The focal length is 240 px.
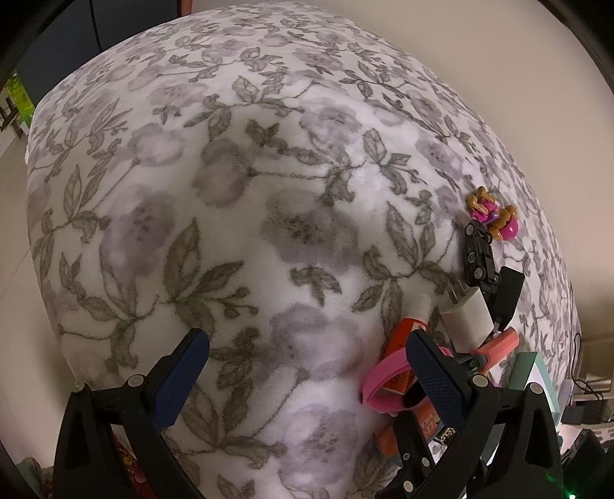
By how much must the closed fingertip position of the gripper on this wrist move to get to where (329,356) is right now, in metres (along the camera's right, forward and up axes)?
(0.016, 0.017, -0.027)

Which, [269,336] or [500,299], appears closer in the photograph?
[269,336]

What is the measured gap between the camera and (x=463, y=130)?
10.62 inches

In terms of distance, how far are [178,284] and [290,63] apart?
0.940ft

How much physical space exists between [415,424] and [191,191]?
8.79 inches

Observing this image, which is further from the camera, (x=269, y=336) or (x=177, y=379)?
(x=269, y=336)

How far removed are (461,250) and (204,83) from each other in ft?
1.056

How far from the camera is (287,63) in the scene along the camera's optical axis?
21.7cm

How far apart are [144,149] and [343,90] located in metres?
0.224

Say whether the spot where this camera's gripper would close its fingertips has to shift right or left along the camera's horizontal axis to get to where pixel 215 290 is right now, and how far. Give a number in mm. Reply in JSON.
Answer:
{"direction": "left", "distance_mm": 58}

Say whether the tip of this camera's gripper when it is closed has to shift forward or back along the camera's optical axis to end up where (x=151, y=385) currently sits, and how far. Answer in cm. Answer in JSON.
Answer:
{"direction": "back", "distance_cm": 6.9}

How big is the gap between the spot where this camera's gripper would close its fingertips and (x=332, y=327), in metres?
0.029

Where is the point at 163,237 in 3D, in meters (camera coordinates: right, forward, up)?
(-0.098, 0.141, 0.019)

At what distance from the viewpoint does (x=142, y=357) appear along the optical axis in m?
0.119

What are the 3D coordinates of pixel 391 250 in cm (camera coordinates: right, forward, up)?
(6.7, 17.7, 1.1)

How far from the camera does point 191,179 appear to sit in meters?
0.154

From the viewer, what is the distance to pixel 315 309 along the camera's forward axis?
0.501 ft

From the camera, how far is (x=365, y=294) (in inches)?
6.42

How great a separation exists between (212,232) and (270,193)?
0.051 metres

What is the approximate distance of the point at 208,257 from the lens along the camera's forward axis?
0.476 ft

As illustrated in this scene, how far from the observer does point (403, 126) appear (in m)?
0.211

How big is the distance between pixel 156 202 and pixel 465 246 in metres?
0.271

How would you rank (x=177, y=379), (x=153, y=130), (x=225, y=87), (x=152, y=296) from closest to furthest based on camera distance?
(x=177, y=379) → (x=152, y=296) → (x=153, y=130) → (x=225, y=87)

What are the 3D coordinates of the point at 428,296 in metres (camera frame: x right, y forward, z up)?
(0.096, 0.166, -0.026)

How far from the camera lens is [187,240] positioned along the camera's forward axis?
0.144 meters

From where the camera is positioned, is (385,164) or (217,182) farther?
(385,164)

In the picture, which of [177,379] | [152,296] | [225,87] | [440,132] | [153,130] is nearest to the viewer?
[177,379]
